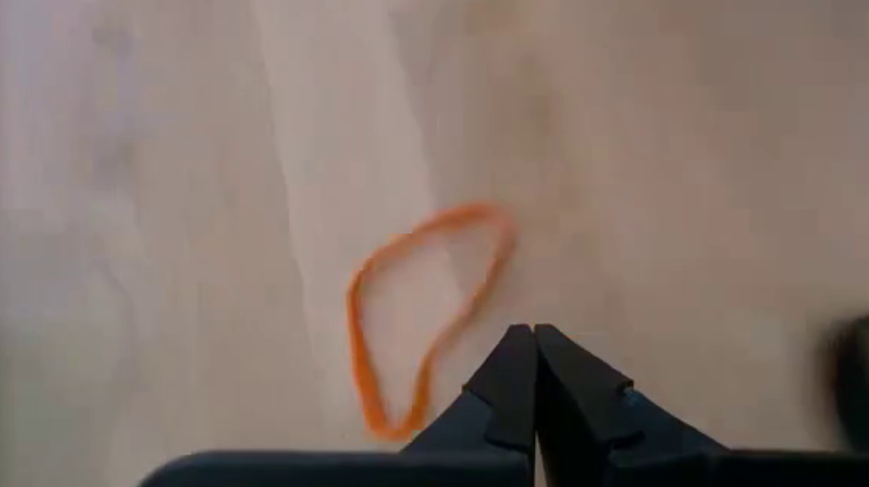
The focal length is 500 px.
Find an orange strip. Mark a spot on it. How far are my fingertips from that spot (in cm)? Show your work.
Where the fingertips would meet: pixel (536, 356), depth ≈ 11.0 cm
Orange strip: pixel (474, 212), depth ≈ 15.5 cm
Forward = object depth - fingertip depth = 15.5 - 11.0 = 4.5 cm
Right of the fingertips ≈ -1.5 cm
Down from the fingertips ≈ -3.6 cm
Total distance = √(forward² + right² + down²) = √(4.5² + (-1.5)² + (-3.6)²) = 6.0 cm
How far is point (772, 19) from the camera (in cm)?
17.0
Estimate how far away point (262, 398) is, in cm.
14.2
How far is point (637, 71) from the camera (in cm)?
16.6
